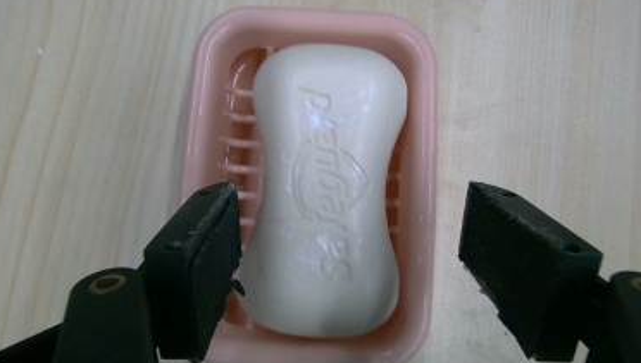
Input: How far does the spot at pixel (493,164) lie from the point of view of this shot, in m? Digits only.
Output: 0.159
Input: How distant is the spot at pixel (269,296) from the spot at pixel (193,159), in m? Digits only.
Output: 0.054
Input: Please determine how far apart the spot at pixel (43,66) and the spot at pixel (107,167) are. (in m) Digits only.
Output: 0.054
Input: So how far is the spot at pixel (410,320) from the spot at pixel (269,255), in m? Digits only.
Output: 0.051
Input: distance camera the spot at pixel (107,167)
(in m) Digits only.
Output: 0.156
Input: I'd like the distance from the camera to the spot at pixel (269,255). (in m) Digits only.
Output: 0.108
